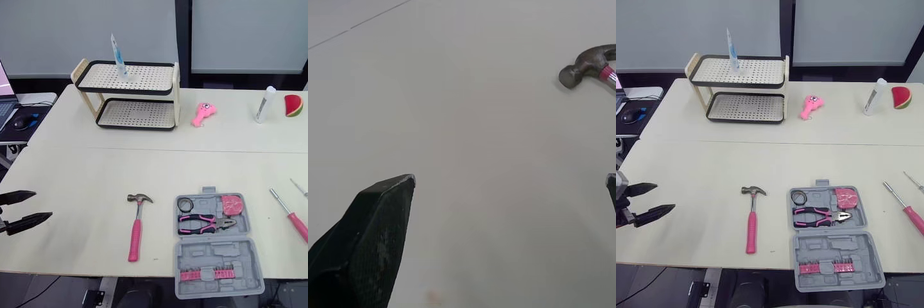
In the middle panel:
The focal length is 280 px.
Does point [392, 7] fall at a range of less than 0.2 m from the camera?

no

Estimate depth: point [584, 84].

251 mm

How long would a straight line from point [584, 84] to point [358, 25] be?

249 mm

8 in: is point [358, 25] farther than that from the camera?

yes

